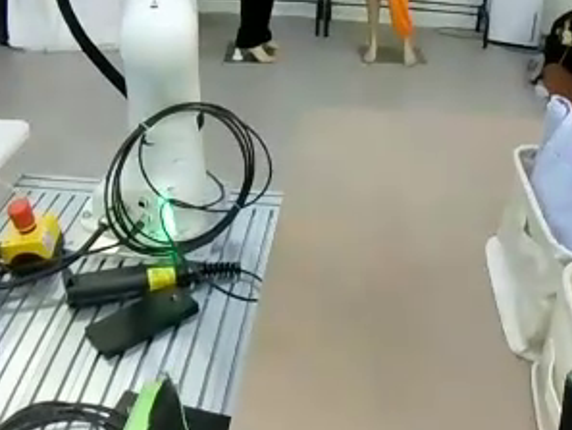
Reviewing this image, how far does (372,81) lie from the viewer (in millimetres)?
3595

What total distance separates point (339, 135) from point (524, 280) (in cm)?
48.3

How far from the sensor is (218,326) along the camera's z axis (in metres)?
0.94

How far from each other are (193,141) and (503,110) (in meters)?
2.63

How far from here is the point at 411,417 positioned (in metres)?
0.61

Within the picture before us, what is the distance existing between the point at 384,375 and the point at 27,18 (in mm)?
3804

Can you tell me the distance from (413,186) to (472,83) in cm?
287.5

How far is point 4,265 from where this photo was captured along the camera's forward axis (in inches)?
39.37

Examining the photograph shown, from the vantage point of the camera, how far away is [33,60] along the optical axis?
3.69 meters

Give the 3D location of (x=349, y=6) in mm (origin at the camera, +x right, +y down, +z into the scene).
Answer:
(401, -1369, 4448)

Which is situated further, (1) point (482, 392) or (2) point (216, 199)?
(2) point (216, 199)

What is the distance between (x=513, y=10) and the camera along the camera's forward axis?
158.79 inches

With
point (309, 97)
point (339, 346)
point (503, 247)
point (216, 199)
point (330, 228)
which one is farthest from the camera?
point (309, 97)

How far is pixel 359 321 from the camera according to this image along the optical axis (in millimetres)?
730

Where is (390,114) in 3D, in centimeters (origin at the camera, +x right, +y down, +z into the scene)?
(17.4, -16.9, 116.3)

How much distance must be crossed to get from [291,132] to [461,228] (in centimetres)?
221.7

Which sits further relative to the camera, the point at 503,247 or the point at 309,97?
the point at 309,97

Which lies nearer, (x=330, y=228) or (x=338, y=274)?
(x=338, y=274)

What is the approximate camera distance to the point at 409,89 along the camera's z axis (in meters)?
3.53

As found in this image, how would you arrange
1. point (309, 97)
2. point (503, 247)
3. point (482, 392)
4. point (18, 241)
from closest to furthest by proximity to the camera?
point (482, 392), point (503, 247), point (18, 241), point (309, 97)

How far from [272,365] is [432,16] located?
3959 millimetres

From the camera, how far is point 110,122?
9.887 feet

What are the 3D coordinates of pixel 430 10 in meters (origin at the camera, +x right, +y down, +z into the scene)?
(0.902, -1.301, 4.243)
